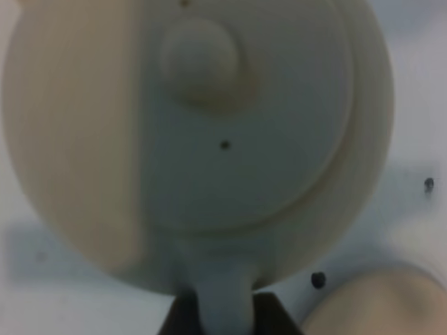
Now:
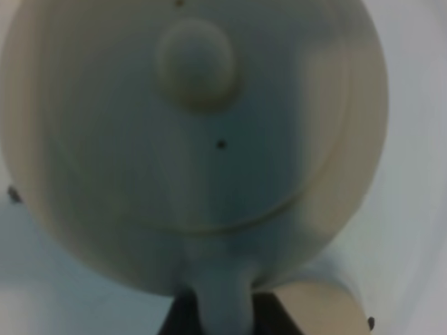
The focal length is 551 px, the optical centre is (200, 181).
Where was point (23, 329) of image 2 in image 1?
out of view
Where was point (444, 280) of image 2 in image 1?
out of view
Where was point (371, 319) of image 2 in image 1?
out of view
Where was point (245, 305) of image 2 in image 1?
on the gripper
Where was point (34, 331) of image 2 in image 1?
out of view
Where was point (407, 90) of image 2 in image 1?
out of view
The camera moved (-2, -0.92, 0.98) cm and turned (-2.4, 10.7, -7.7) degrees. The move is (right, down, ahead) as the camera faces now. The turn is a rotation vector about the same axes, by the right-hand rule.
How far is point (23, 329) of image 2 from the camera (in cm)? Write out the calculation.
Match in image 1: out of view, so can't triangulate
Depth ≈ 20.5 cm
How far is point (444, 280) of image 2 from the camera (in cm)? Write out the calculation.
Match in image 1: out of view, so can't triangulate
Depth ≈ 33.9 cm
